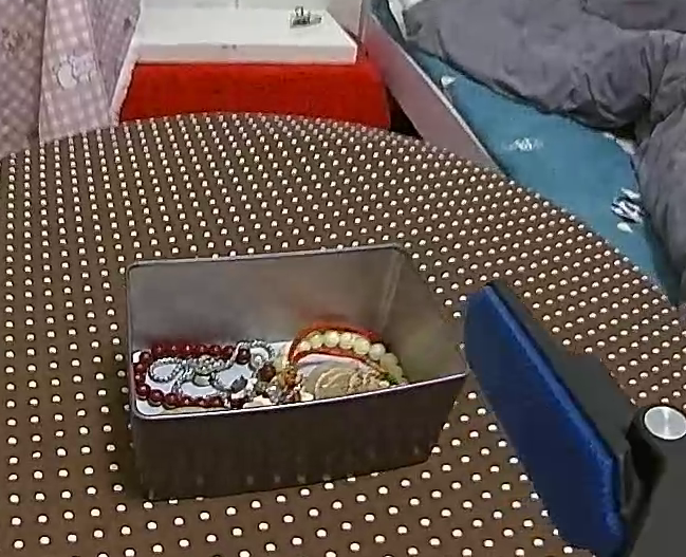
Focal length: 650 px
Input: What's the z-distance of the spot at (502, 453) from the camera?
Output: About 32.6 centimeters
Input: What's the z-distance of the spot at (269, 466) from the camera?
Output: About 27.6 centimeters
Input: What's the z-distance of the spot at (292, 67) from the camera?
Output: About 148.5 centimeters
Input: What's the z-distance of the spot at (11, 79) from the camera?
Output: About 93.9 centimeters
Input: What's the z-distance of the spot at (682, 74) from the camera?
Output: About 104.4 centimeters
